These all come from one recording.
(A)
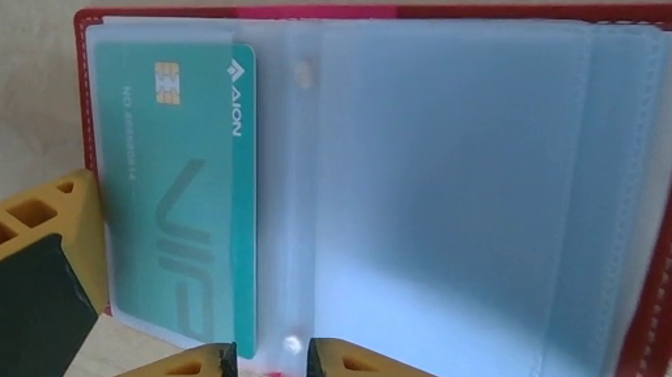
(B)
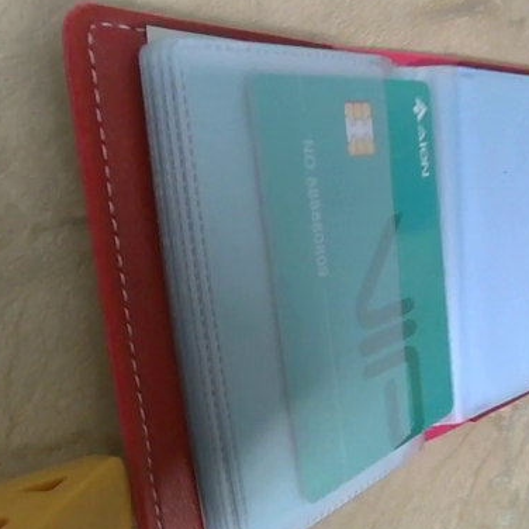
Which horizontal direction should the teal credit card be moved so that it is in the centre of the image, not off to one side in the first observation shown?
Right.
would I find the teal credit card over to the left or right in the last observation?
Right.
